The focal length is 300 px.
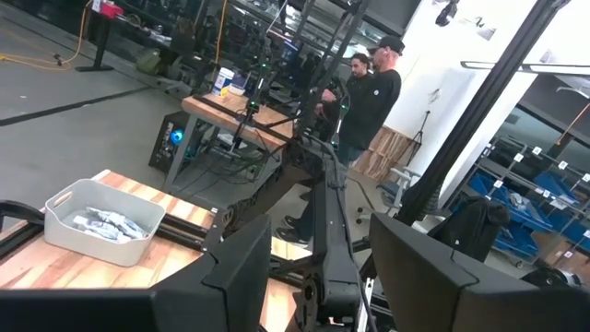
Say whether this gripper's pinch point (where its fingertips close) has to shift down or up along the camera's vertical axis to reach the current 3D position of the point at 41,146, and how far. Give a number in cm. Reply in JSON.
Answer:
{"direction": "up", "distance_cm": 19.2}

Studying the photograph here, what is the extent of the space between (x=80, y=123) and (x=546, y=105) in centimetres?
613.0

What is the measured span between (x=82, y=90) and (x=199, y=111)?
2441 mm

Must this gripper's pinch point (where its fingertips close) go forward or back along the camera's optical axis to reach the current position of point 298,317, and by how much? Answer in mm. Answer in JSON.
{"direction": "forward", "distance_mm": 306}

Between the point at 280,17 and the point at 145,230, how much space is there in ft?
13.754

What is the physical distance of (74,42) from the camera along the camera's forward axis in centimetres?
430.8

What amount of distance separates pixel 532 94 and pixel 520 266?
2.716m

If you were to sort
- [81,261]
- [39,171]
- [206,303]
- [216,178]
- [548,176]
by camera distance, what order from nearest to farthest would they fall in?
[206,303] < [81,261] < [39,171] < [216,178] < [548,176]

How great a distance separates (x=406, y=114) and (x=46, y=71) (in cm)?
500.8

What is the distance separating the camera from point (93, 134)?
2.708 metres

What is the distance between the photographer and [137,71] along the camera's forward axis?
4527mm

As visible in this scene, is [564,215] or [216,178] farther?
[564,215]

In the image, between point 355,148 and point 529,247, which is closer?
point 355,148

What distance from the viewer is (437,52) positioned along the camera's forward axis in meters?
4.684

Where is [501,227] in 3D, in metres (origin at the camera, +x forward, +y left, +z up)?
(1.890, -1.303, -0.372)

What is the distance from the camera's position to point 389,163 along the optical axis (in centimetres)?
545.1

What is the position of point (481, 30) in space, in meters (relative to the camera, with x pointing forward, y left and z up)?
(4.483, -2.802, 2.097)

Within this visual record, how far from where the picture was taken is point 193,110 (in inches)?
74.30

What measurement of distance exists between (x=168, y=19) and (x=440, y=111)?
14.192ft

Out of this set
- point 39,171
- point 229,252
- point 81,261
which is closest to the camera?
point 229,252

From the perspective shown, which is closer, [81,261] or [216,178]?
[81,261]

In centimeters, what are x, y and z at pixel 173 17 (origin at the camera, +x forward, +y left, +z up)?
(407.8, 169.9, 209.3)

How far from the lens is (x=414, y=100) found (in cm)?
493.0

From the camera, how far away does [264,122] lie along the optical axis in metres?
2.129

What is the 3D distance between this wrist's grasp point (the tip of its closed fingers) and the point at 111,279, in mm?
615

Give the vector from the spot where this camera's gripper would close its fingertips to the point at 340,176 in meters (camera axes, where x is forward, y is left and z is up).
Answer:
(0.385, -0.062, 0.007)

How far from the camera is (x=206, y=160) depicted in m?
3.058
